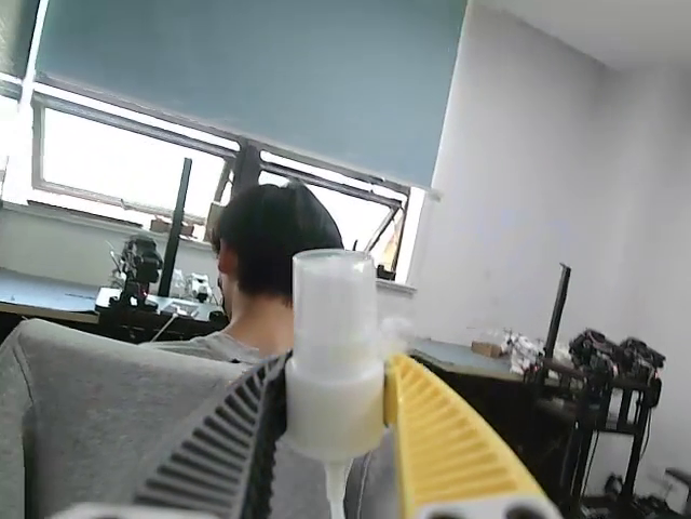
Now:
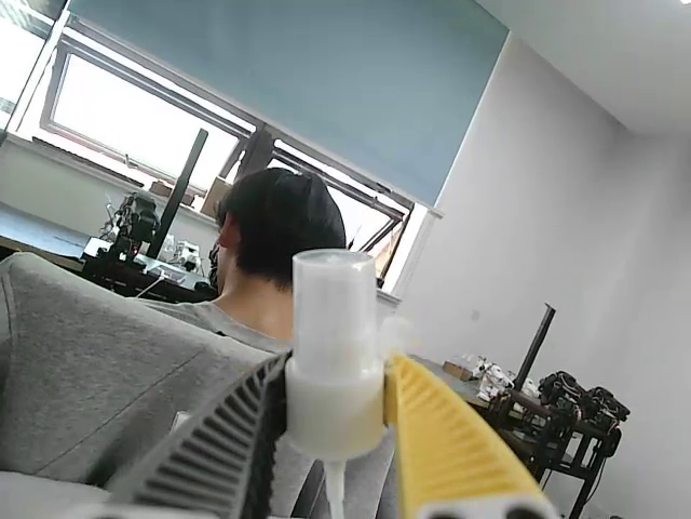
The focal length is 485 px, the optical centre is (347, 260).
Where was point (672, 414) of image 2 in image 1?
out of view
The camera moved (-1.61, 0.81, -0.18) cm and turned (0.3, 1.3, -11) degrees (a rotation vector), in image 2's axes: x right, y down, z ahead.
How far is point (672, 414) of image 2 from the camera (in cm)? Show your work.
Same point in image 1: out of view, so can't triangulate
Depth by eye ~ 259.7 cm
